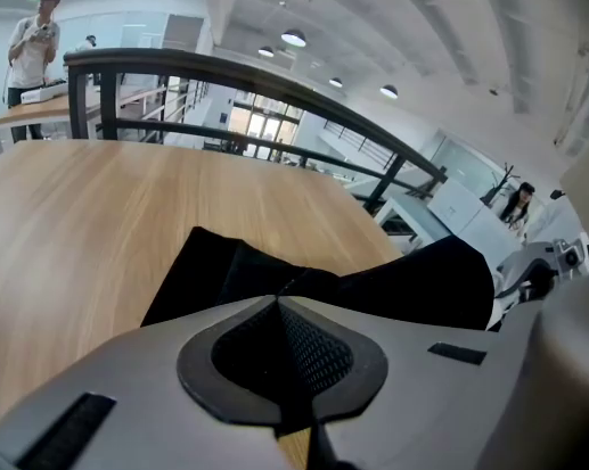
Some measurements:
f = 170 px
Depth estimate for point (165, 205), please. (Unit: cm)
24.1 cm.
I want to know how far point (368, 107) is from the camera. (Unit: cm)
507.9 cm.
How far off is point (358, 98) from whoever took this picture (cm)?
523.1 cm.
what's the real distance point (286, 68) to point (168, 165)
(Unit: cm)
692.5 cm.
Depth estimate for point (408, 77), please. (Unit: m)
3.597 m.
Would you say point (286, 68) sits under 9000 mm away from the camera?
Yes.
